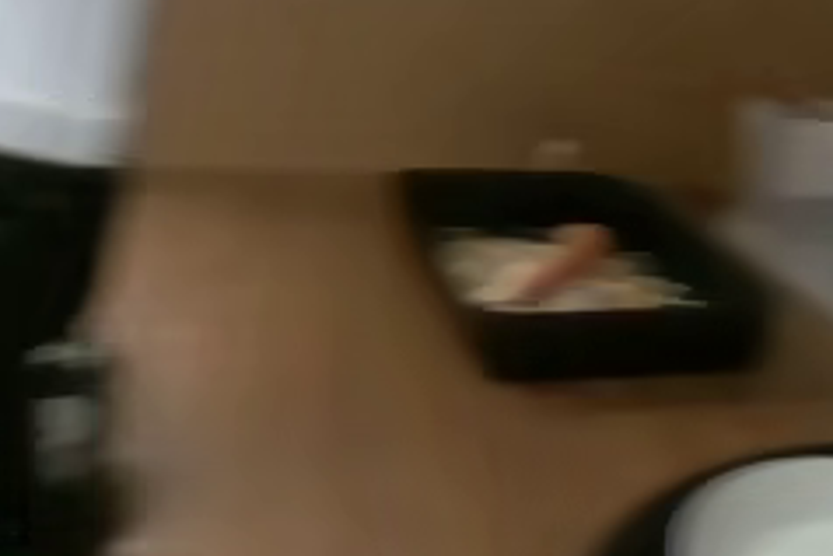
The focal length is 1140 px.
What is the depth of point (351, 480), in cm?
51.3
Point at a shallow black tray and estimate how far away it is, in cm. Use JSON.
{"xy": [638, 340], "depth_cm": 64.3}
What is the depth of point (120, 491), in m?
0.484
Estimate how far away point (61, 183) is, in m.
0.355
